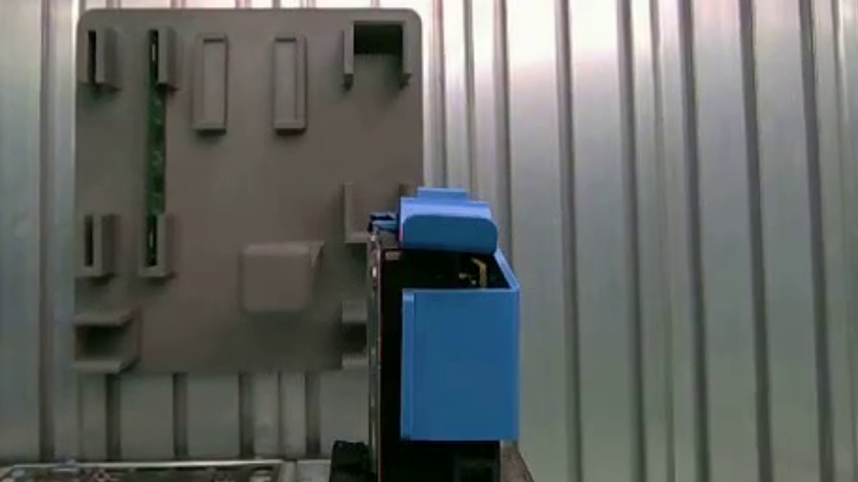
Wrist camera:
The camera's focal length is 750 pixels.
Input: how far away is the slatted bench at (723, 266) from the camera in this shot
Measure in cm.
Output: approximately 46.1 centimeters
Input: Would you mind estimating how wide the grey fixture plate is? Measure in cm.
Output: approximately 19.2 centimeters
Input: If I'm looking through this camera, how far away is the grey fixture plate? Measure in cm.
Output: approximately 44.2 centimeters
